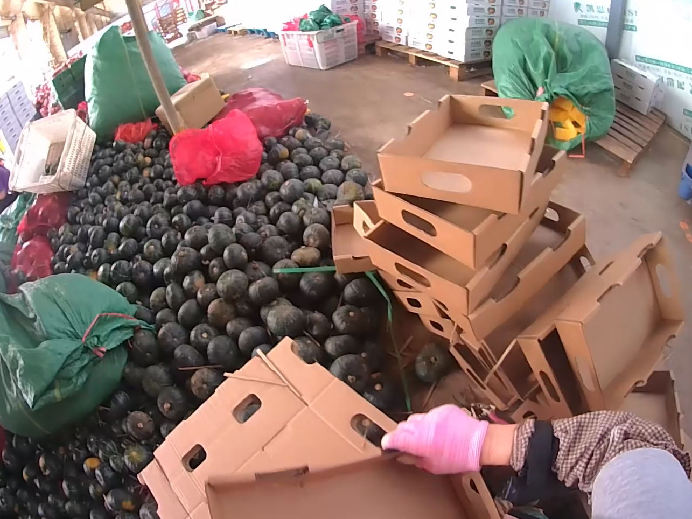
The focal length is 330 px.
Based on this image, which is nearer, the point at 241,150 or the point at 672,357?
the point at 672,357

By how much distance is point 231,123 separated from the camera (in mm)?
1413

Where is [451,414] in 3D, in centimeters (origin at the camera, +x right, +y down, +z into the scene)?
(12.1, 18.6, 34.7)

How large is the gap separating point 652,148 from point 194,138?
242.3 cm

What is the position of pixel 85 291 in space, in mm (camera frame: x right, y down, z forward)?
(-897, 114, 868)

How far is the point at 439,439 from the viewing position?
1.035 ft

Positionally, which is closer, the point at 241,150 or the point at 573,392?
the point at 573,392

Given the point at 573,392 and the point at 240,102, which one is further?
the point at 240,102

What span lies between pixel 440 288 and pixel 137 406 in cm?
95.2

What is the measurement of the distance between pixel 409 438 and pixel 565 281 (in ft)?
1.638

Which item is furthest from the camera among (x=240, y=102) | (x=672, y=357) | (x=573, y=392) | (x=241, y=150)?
(x=240, y=102)

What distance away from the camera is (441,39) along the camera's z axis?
2.033 metres

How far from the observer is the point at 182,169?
132.6cm

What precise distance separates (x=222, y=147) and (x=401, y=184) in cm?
119.1

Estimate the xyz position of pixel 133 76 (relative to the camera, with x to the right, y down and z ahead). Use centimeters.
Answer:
(-161.0, -131.5, 178.1)

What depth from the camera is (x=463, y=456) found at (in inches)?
11.97

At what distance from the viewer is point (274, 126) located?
1.638 m

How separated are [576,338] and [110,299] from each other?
126.1 cm

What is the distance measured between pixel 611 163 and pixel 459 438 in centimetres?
162.5

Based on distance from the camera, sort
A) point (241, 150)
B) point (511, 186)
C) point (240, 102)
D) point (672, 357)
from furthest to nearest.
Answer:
point (240, 102) > point (241, 150) > point (672, 357) > point (511, 186)

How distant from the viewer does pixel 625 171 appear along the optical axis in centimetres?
114.6

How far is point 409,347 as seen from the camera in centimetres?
88.0

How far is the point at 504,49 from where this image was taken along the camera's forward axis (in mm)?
1398
